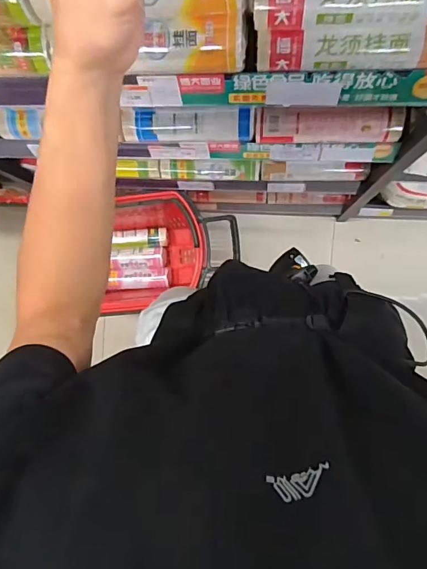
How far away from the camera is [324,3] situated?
0.463 meters

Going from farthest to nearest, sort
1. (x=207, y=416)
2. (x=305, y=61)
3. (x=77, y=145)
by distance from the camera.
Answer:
(x=305, y=61) → (x=77, y=145) → (x=207, y=416)

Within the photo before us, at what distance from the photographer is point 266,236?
145.8 cm

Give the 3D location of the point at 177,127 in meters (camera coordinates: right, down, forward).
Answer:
(-0.065, -0.281, 0.767)

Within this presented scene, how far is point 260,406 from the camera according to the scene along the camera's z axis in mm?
284

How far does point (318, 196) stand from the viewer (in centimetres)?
129.4

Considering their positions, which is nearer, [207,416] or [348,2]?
[207,416]

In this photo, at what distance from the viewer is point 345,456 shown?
9.21 inches

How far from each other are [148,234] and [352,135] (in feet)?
2.608

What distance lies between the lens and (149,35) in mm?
510

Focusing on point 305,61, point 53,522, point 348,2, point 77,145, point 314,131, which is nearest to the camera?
point 53,522

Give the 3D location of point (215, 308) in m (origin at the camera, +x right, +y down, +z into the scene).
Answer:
(0.003, 0.032, 0.543)

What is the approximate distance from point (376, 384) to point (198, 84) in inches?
17.36

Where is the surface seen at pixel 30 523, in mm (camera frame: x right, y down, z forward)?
(-90, 117, 200)

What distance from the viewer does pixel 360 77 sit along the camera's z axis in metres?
0.536

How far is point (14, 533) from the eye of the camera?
19.6cm

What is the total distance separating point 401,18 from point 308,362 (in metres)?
0.391

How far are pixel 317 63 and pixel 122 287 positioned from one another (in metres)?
1.017

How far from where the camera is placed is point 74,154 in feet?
1.053

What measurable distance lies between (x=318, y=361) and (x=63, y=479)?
8.45 inches

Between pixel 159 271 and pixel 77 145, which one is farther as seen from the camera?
pixel 159 271

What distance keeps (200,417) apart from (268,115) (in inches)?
23.71
